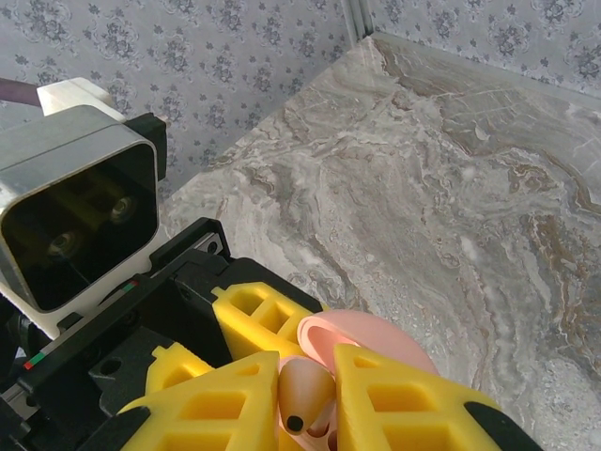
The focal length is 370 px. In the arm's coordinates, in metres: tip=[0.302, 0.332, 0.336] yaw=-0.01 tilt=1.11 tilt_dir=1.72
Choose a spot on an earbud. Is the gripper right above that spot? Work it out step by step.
Earbud: pixel (305, 399)
Going straight down, the gripper lands at: (305, 364)
Offset right in the picture ≈ 0.001 m
Offset up in the picture ≈ -0.009 m
Picture right, in the arm's axes = (cos(yaw), sin(yaw)) = (cos(-0.01), sin(-0.01)) = (1.000, -0.010)
Picture up, in the arm's axes = (-sin(yaw), cos(yaw)) = (0.010, 1.000)
Move = offset right × picture right + offset up × picture up = 0.001 × (1.000, -0.010) + (-0.009) × (0.010, 1.000) = (0.001, -0.009) m
Goal = tip + move = (0.302, 0.332) + (0.001, -0.009) = (0.303, 0.323) m
Length of the move = √(0.001² + (-0.009)²) = 0.009 m
Lined up (within 0.02 m)? 0.009 < 0.02, so yes
